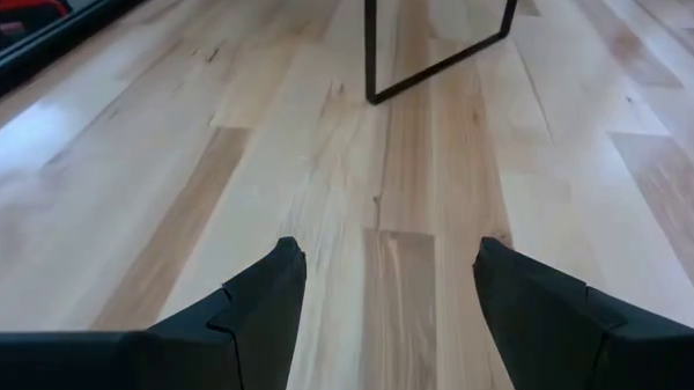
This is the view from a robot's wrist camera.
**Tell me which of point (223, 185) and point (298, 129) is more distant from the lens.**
For point (223, 185) versus point (298, 129), the deeper object is point (298, 129).

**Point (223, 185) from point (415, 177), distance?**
The straight-line distance between point (223, 185) and point (415, 177) is 110 millimeters.

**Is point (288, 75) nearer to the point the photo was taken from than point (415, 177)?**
No.

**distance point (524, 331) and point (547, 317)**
Point (547, 317) lies at a distance from point (524, 331) of about 10 millimeters.

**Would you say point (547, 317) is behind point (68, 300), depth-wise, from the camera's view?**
No.

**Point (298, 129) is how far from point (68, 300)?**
Going straight from point (68, 300) to point (298, 129) covers 152 millimeters.

